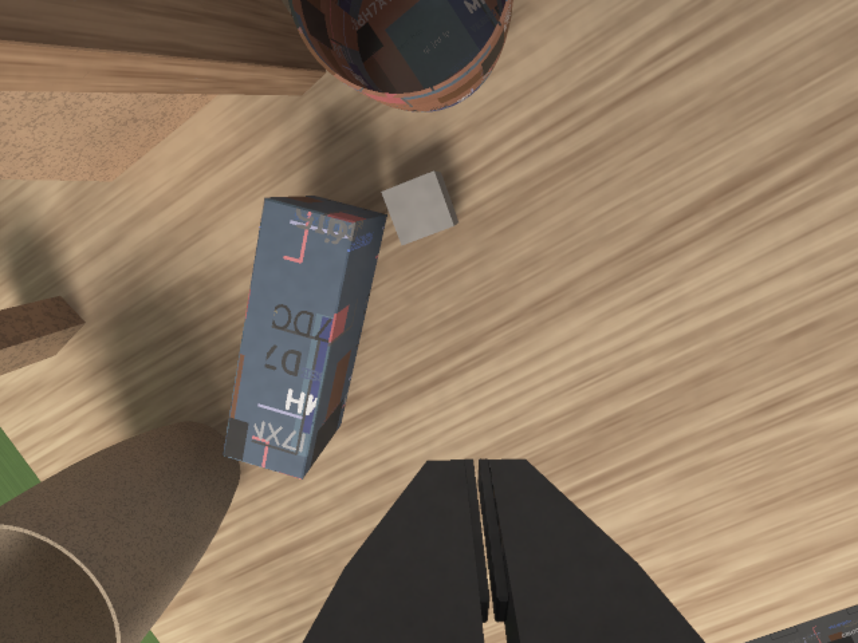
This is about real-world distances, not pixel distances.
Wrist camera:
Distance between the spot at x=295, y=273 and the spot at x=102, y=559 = 13.2 cm
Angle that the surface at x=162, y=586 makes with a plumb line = 1 degree
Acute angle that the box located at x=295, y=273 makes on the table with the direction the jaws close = 76 degrees
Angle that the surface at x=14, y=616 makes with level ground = 89 degrees
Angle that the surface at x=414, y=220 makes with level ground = 0 degrees
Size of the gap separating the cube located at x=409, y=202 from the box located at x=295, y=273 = 0.7 cm
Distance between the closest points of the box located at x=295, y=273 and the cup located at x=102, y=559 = 2.9 cm
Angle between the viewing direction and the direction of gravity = 16 degrees
